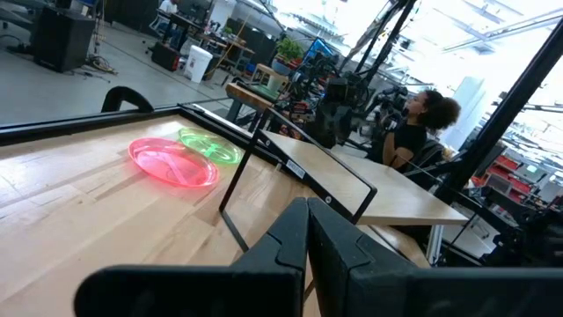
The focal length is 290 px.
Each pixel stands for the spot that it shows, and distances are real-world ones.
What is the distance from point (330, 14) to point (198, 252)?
444.9cm

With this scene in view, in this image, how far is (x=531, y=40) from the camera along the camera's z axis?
373.2 cm

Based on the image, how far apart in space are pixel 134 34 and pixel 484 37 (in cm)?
578.5

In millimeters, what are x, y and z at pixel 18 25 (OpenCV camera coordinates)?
(-2847, -1456, 3033)

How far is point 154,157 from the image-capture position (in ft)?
1.68

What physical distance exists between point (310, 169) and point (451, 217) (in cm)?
30.6

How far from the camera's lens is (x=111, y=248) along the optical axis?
0.30m

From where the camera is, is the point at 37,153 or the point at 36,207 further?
the point at 37,153

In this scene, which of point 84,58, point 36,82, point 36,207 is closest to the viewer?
point 36,207

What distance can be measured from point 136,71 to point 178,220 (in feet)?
14.52

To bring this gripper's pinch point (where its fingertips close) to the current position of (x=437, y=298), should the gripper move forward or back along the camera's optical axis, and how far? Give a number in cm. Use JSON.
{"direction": "back", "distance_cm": 7.4}

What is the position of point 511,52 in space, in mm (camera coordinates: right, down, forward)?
(3145, -1496, 3883)

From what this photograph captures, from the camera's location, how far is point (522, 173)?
11.322ft

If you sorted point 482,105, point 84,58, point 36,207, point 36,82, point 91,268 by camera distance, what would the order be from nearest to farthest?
1. point 91,268
2. point 36,207
3. point 36,82
4. point 84,58
5. point 482,105

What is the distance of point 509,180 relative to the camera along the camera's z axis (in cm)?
354.8

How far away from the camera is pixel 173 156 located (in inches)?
21.51

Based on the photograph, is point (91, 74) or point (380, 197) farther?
point (91, 74)

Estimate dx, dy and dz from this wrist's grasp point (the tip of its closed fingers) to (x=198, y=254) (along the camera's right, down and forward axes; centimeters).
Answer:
(-11.5, 9.7, 24.0)

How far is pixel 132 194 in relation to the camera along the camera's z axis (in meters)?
0.39

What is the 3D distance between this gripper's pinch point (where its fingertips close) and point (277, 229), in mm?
35

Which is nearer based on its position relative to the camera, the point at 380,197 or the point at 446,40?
the point at 380,197

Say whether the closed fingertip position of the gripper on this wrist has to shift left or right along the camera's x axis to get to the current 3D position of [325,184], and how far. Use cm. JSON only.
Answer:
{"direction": "right", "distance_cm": 3.7}

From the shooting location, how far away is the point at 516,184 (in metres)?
3.48

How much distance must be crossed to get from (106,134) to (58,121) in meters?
0.07

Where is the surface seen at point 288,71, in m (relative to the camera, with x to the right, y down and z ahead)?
(0.036, -0.688, 2.199)

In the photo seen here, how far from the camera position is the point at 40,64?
2886 mm

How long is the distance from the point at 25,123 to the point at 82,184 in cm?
13.9
